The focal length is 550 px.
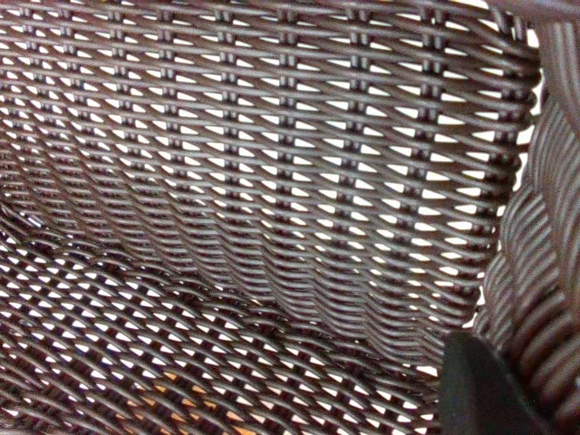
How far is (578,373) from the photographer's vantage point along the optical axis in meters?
0.097

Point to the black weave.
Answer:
(272, 181)
